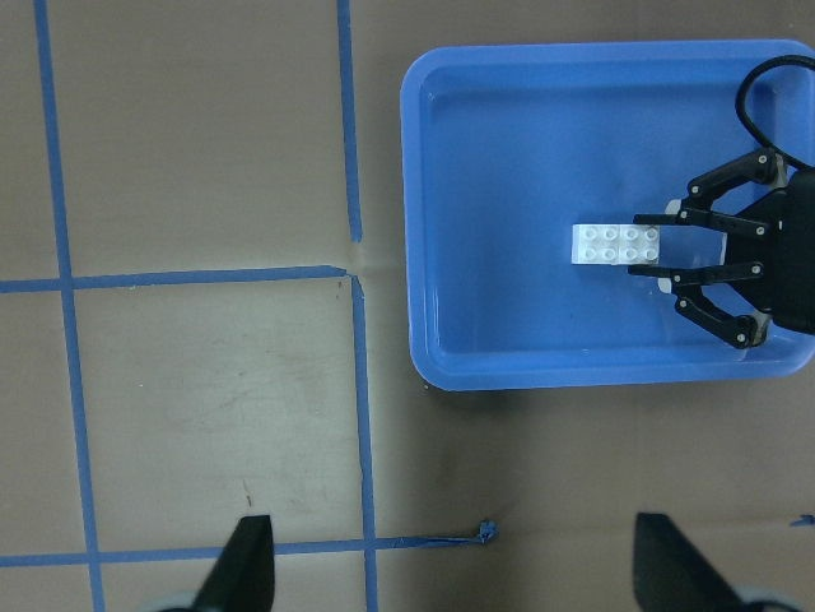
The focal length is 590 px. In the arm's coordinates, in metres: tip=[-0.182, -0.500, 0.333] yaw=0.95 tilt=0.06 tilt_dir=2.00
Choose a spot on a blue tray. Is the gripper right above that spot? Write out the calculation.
Blue tray: pixel (530, 140)
Spot straight below the gripper: (417, 358)
Error right in the image ≈ 0.097 m
Error up in the image ≈ 0.174 m
Image right, in the arm's axes = (cos(yaw), sin(yaw)) = (cos(0.95), sin(0.95)) = (0.582, 0.813)
Image up, in the arm's axes = (-sin(yaw), cos(yaw)) = (-0.813, 0.582)
Move = error right × image right + error up × image up = 0.097 × (0.582, 0.813) + 0.174 × (-0.813, 0.582) = (-0.085, 0.180) m
Goal = tip + move = (-0.182, -0.500) + (-0.085, 0.180) = (-0.267, -0.320) m
Length of the move = √((-0.085)² + 0.180²) = 0.199 m
Lined up (within 0.02 m)? 0.199 ≥ 0.02, so no
